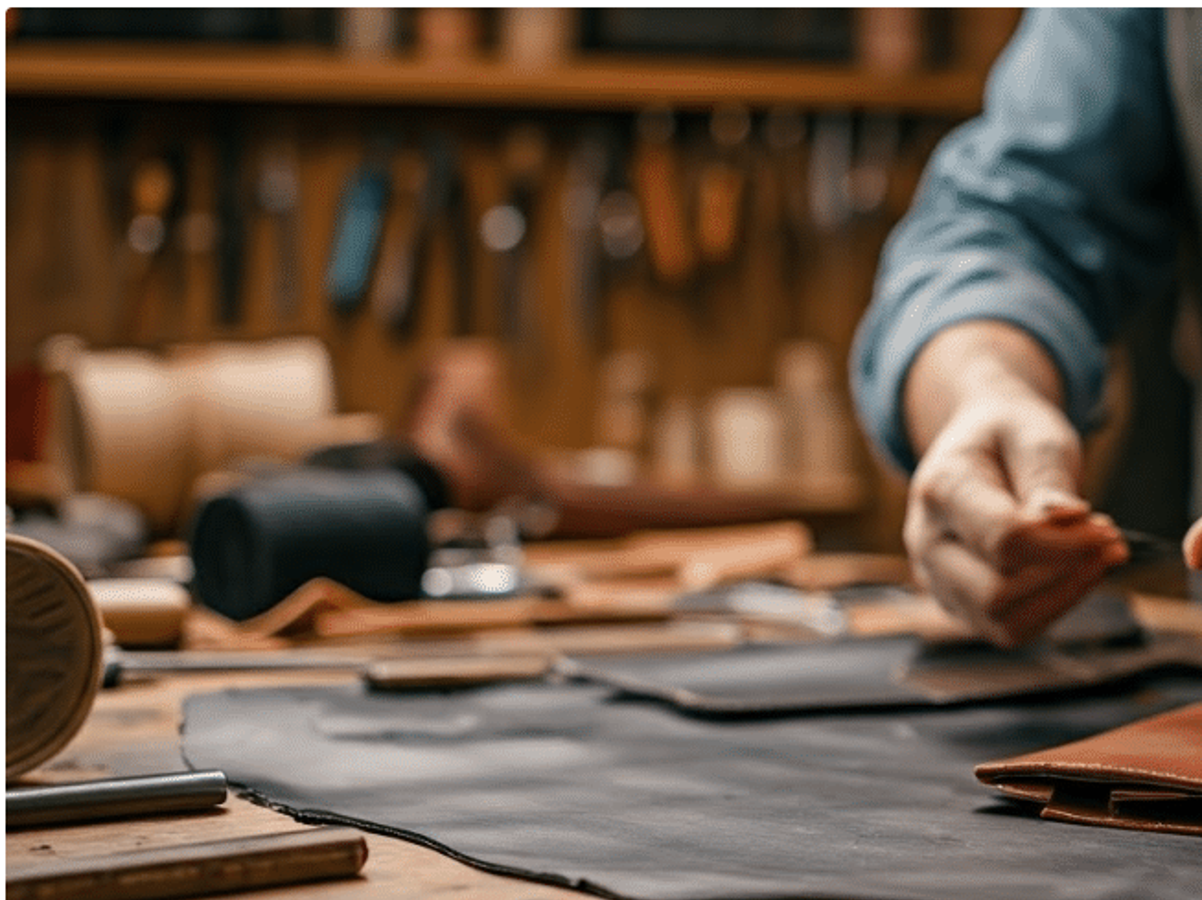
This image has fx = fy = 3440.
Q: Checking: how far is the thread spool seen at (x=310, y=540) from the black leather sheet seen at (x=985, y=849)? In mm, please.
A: approx. 603 mm
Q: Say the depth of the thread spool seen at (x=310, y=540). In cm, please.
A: approx. 154 cm
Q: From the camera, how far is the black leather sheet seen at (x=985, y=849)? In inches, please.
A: approx. 41 in
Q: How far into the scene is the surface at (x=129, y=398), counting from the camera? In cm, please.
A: approx. 204 cm
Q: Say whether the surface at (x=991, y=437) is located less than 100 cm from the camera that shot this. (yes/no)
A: no
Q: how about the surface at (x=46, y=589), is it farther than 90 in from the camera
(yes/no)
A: no
